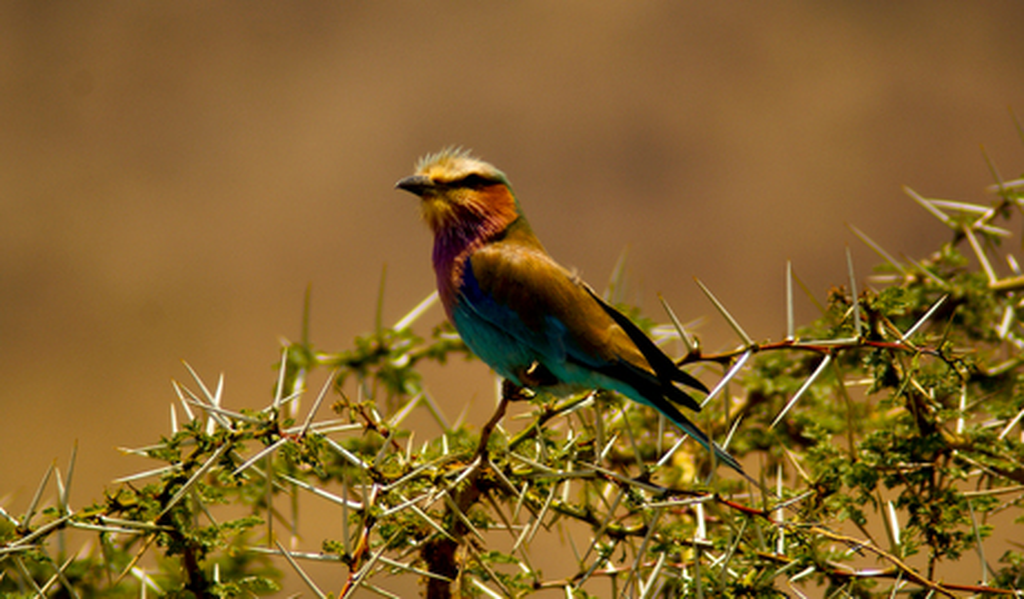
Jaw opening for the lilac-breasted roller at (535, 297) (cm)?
About 7.6 cm.

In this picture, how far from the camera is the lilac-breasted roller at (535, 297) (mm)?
It's about 822 mm away.

